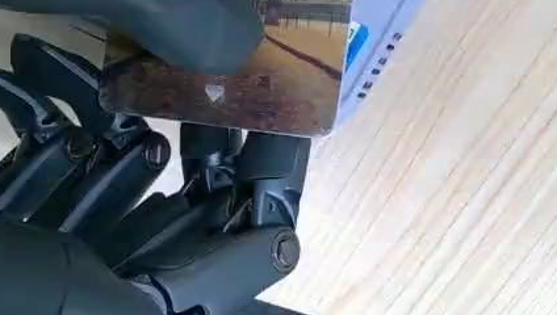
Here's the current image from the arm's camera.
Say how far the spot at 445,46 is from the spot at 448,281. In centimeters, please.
Taking depth into account, the spot at 445,46 and the spot at 448,281 are 9.7 cm apart.

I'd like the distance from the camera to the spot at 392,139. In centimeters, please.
The z-distance from the camera to the spot at 392,139 is 18.2 cm.

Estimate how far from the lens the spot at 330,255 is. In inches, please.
Seen from the camera, the spot at 330,255 lies at a depth of 8.0 in.

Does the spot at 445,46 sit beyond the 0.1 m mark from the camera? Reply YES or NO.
YES

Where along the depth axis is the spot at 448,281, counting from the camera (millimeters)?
From the viewpoint of this photo, the spot at 448,281 is 223 mm away.

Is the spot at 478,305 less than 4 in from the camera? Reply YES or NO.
NO

